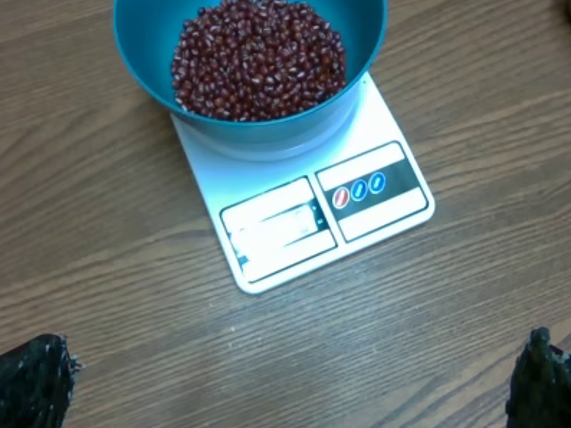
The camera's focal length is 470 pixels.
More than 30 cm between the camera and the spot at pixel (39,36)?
yes
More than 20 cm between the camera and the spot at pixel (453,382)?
yes
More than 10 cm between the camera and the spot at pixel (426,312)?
yes
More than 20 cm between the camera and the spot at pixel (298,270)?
yes
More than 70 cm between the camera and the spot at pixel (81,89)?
no
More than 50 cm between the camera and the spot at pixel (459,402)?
no
